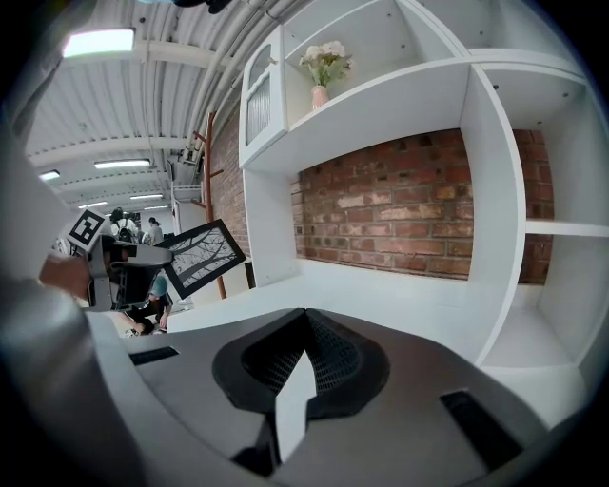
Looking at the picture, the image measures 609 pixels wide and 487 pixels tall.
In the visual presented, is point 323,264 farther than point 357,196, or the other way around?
point 323,264

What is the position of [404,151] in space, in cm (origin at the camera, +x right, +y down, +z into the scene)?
(33.9, -29.4, 38.6)

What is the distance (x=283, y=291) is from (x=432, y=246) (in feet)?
1.839

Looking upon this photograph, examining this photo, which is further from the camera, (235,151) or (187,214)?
(187,214)

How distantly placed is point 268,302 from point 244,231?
3.443 feet

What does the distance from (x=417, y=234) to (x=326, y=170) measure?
0.453 m

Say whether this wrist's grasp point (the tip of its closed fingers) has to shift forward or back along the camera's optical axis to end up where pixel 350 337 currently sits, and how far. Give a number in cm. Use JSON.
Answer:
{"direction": "back", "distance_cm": 4.0}

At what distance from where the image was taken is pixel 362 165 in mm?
503

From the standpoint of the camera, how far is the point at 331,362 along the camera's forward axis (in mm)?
71

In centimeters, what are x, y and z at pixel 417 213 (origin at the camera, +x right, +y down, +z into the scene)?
(37.1, -8.2, 40.1)

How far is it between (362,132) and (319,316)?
44.9 cm

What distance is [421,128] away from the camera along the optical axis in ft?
0.889

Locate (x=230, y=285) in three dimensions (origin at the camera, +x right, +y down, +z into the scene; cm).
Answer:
(-59.4, 38.1, 105.0)

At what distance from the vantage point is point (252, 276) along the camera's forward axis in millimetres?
1194

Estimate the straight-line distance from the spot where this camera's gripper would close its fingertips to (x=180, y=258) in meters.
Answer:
0.247

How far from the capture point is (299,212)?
78.2 centimetres

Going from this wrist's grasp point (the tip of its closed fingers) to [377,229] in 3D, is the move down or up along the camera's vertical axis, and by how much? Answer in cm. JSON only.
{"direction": "up", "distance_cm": 8.6}

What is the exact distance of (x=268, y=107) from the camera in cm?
35.0

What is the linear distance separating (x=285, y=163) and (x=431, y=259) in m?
0.636

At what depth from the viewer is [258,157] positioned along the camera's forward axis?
1.486ft

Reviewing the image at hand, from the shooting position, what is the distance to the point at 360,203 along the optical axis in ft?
1.763

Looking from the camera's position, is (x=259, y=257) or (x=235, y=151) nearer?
(x=259, y=257)

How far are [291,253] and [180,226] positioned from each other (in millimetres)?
2189

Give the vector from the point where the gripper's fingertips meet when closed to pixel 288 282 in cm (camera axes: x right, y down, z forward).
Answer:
(-6.6, 14.4, 52.6)

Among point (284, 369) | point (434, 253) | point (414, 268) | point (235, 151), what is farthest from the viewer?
point (235, 151)

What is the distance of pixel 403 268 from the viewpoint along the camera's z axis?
0.454 meters

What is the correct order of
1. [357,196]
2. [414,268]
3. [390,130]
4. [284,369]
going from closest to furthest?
1. [284,369]
2. [390,130]
3. [414,268]
4. [357,196]
